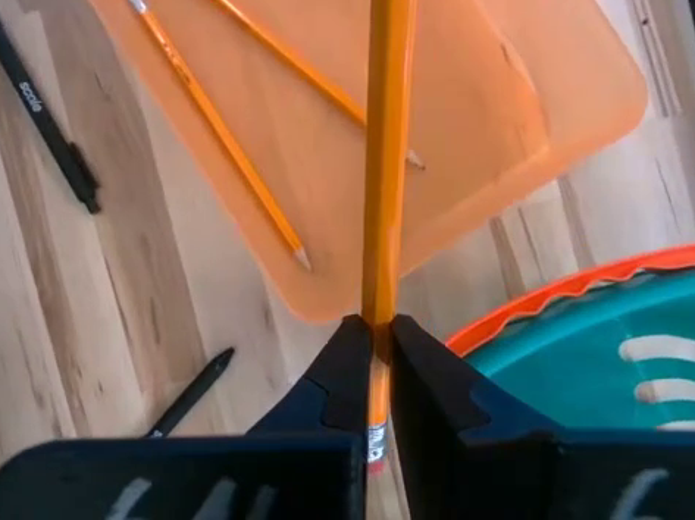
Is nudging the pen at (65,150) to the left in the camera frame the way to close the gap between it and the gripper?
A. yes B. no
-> B
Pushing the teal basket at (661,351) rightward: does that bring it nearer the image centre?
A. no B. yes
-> A
